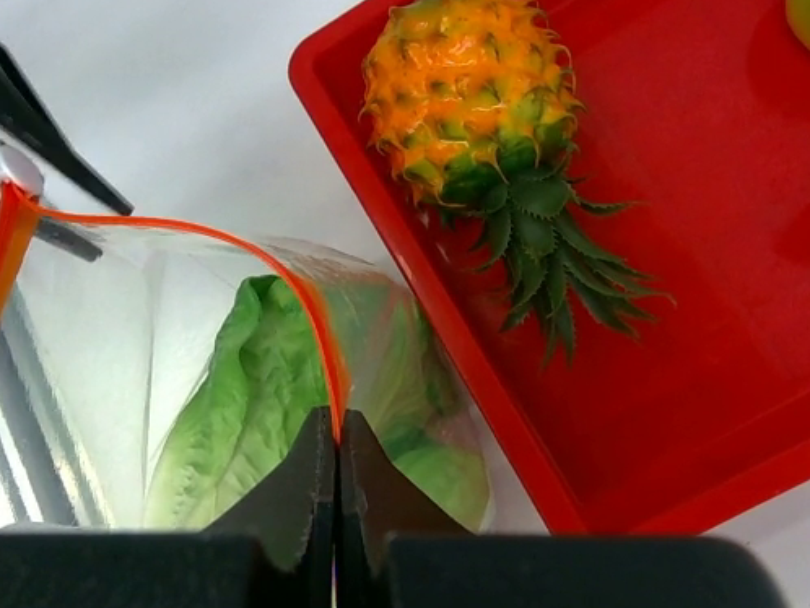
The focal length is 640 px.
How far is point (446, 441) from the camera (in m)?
0.32
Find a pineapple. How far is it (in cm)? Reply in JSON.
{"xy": [474, 106], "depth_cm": 27.9}
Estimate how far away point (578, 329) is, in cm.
34.1
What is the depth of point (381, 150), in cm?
32.1
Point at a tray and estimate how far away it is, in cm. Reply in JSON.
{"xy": [716, 122], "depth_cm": 34.3}
